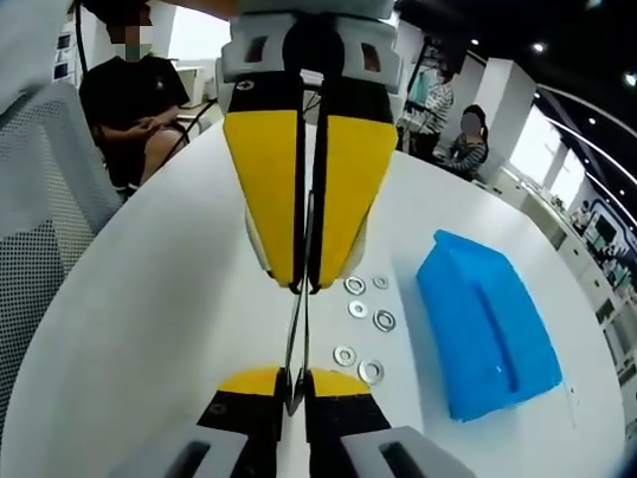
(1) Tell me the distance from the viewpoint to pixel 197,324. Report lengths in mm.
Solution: 139 millimeters
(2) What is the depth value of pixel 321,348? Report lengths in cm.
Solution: 15 centimeters
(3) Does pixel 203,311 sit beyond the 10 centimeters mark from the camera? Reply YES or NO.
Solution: YES
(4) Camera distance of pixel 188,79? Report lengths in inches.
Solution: 113 inches
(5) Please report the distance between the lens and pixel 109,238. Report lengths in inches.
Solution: 6 inches
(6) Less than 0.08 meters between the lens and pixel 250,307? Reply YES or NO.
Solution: NO
